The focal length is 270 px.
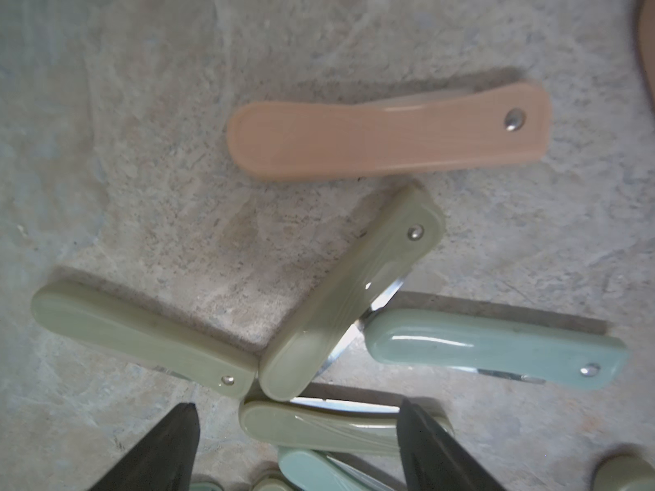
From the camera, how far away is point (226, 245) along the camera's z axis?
106mm

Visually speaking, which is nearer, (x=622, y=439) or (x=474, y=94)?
(x=474, y=94)

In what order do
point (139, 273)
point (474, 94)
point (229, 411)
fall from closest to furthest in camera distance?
1. point (474, 94)
2. point (139, 273)
3. point (229, 411)

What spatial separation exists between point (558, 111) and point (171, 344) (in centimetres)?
15.9

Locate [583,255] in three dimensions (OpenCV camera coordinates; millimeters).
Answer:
(94, 4, 111)

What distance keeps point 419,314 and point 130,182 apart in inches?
4.79

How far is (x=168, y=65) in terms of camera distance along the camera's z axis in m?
0.088

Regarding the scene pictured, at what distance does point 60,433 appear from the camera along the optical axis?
131 millimetres

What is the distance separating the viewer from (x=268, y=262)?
0.356ft

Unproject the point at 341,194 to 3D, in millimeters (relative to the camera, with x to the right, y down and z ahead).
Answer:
(5, -17, 103)

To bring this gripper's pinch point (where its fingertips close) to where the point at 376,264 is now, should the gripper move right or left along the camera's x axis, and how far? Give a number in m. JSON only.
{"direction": "right", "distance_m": 0.027}

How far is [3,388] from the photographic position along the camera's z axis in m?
0.122

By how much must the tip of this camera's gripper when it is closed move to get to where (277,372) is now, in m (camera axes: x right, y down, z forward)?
(-0.012, -0.003, 0.021)

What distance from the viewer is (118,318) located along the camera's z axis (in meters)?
0.104

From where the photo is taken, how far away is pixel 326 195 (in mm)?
103

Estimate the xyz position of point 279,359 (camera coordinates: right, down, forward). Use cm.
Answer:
(-2.1, 4.5, 11.3)

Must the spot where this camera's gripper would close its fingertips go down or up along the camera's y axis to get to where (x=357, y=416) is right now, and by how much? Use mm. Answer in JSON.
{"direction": "down", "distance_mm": 20}

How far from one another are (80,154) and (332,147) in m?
0.092

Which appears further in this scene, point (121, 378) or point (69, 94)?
point (121, 378)

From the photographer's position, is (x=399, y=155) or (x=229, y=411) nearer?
(x=399, y=155)

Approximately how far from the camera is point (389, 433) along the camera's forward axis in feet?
0.413

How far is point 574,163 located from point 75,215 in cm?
18.2

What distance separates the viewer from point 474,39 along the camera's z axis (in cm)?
9.1

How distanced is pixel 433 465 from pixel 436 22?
11.6 centimetres

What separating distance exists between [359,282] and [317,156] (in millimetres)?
46

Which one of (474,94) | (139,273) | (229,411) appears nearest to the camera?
(474,94)

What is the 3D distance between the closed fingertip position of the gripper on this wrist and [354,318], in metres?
0.038
